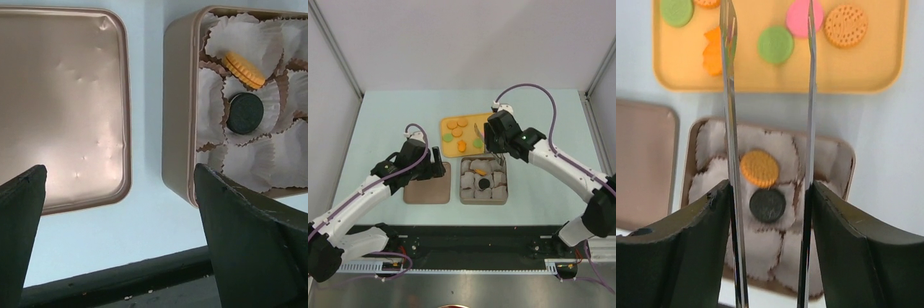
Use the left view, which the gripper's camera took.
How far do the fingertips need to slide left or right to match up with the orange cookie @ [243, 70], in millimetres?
Close to 118mm to the right.
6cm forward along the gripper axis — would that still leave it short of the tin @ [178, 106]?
yes
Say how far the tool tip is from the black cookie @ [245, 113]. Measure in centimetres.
roughly 21.4cm
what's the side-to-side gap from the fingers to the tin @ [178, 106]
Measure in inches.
I'd say 2.1in to the right.
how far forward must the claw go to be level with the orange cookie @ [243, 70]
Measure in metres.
Something like 0.139m.
